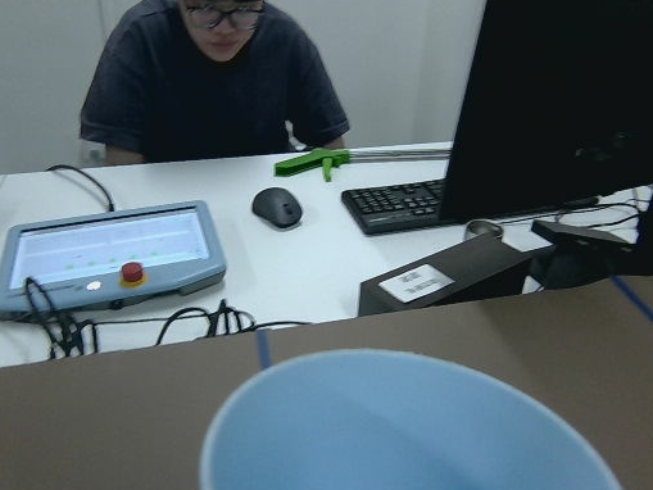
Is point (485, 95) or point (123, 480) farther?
point (485, 95)

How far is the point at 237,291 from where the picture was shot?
80.7 cm

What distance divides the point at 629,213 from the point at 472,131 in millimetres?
523

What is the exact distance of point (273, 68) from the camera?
1139 mm

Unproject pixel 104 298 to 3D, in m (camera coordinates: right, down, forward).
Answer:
(-0.280, 0.067, 0.742)

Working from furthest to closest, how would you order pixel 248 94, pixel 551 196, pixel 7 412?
pixel 248 94, pixel 551 196, pixel 7 412

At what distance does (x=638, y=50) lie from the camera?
676 millimetres

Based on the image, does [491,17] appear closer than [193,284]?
Yes

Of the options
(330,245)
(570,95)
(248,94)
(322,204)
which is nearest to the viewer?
(570,95)

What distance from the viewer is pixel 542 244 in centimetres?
92.4

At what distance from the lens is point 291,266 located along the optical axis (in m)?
0.866

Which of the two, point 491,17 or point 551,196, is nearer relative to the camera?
point 491,17

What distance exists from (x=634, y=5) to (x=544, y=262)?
0.349m

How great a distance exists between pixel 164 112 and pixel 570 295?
2.653 feet

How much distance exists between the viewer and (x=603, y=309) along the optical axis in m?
0.618

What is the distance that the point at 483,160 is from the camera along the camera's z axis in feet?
2.218

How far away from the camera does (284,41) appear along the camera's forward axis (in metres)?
1.130

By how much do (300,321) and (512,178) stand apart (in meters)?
0.314

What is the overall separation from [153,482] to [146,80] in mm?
846

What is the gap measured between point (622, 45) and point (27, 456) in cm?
70.8

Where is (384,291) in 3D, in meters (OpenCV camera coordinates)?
(0.068, 0.055, 0.698)

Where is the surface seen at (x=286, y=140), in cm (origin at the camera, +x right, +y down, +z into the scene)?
(-8.4, -21.9, 124.8)

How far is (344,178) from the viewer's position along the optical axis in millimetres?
1119
